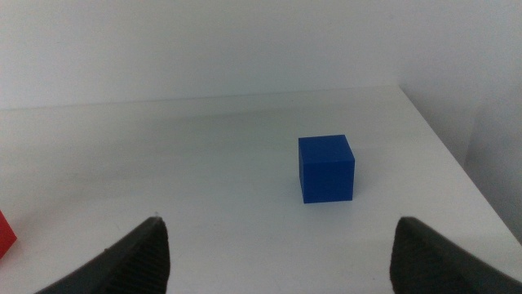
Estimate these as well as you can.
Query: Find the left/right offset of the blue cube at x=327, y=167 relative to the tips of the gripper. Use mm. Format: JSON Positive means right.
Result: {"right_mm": 59}
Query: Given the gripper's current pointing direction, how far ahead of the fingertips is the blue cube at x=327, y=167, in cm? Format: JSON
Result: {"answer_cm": 23.1}
